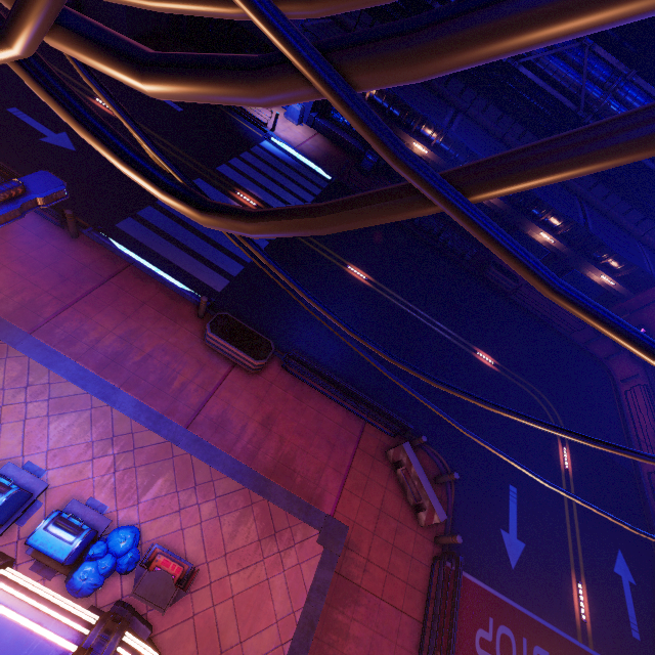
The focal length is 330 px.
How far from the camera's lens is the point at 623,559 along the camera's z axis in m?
13.6

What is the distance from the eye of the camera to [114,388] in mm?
9164

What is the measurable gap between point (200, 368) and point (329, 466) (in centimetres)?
516

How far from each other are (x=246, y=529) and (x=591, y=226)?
20.6m

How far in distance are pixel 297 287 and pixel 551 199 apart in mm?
19086

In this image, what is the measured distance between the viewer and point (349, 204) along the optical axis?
1.91 meters

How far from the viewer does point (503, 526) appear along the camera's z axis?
12.1m

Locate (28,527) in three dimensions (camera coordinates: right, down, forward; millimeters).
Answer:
(-6477, 4329, 7086)

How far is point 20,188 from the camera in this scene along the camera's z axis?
8.96 ft

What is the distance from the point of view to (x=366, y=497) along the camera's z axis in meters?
10.4

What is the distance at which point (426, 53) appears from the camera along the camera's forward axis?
1.16 m

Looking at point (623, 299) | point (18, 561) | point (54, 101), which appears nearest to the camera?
point (54, 101)

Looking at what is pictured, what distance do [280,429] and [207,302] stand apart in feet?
17.2

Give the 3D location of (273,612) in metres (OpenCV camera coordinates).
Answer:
(-1.31, 6.96, 7.99)

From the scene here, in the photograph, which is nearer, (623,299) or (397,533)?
(397,533)

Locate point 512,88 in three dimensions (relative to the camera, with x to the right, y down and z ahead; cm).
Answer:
(1040, -1345, 1844)

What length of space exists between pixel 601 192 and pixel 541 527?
18316mm

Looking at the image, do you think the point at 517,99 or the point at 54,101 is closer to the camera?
the point at 54,101

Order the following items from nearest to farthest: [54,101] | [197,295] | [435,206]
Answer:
[435,206]
[54,101]
[197,295]

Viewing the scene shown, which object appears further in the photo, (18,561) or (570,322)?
(570,322)

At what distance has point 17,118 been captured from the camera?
13086 mm

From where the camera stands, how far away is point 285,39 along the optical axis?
121 centimetres

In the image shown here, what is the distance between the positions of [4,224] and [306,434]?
9353 mm
